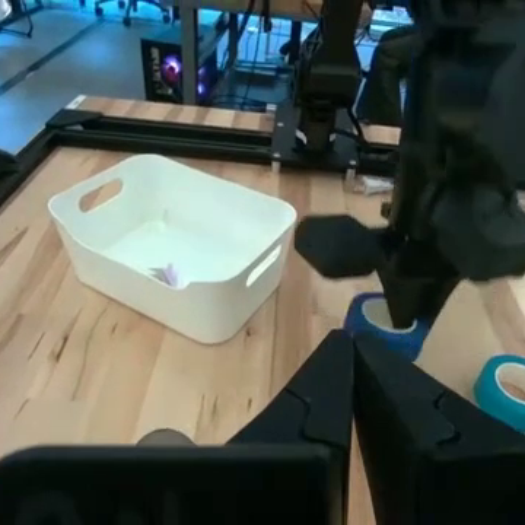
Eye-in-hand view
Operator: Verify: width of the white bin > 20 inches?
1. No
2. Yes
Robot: 1.
